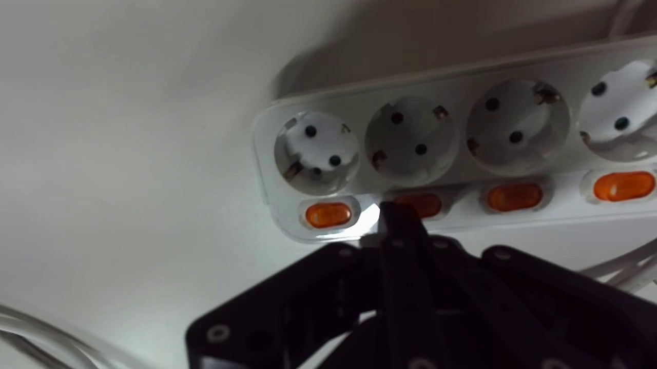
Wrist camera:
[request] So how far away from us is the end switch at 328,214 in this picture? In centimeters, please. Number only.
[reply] 18.2
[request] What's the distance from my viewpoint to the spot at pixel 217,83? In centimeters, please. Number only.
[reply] 20.4
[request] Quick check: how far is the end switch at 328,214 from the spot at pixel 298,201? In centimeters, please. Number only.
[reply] 1.6
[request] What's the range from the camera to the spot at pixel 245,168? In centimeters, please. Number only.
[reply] 21.9
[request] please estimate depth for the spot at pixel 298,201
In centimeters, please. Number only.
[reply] 18.1
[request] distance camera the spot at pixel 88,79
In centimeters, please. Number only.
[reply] 21.1
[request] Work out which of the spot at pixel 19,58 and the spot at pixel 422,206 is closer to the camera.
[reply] spot at pixel 422,206
